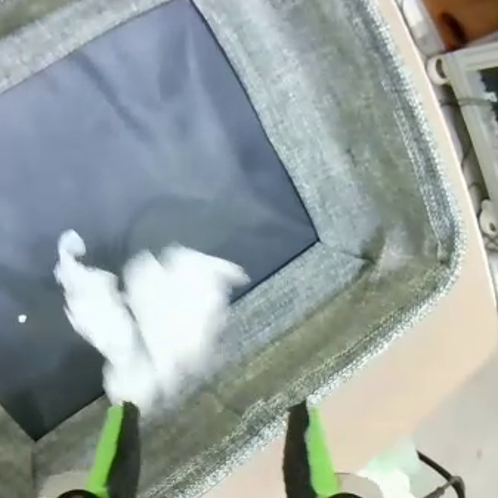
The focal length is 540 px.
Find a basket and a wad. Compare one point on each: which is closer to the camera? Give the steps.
Basket: pixel (327, 34), depth: about 24.4 cm
Wad: pixel (151, 316), depth: about 28.2 cm
Depths: 24.4 < 28.2
Closer: basket
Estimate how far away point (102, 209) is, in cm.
26.6
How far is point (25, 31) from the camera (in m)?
0.227
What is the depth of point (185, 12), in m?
0.258
